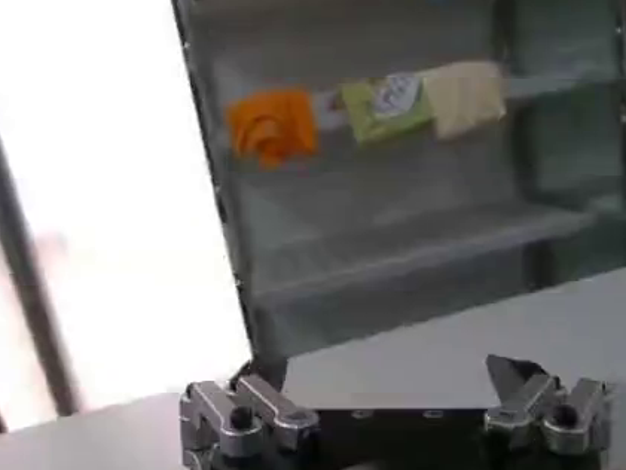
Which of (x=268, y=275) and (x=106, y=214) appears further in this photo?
(x=106, y=214)

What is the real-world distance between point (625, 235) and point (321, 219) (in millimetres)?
830

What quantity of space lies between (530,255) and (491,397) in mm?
1285

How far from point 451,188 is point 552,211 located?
1.105ft

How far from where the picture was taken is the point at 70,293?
167.4 cm

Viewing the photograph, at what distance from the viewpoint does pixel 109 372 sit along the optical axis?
1.720 meters

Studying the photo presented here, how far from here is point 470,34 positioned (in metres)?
1.501

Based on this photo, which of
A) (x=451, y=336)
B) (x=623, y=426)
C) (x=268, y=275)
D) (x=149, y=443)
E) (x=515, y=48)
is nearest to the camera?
(x=623, y=426)

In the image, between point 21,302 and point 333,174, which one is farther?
point 21,302

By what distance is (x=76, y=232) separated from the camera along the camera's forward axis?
1.648 m

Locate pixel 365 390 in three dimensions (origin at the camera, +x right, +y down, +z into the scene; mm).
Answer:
(52, 153, 477)

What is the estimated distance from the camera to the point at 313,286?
3.662 feet

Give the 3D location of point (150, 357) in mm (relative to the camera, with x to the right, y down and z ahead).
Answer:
(-548, 420, 1723)

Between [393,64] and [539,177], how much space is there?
0.584 m

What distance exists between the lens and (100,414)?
0.552 meters

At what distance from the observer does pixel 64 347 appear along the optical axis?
5.565 feet

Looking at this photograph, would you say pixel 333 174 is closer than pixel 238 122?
No

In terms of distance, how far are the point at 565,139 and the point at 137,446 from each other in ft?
4.978

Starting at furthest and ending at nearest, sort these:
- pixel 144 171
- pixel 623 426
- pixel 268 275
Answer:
1. pixel 144 171
2. pixel 268 275
3. pixel 623 426

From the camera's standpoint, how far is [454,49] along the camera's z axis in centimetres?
150.4

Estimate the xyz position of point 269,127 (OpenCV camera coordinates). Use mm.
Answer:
(-89, -229, 1062)

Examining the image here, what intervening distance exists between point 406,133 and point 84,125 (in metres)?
1.052

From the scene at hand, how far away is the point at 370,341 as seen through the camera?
1.926 ft
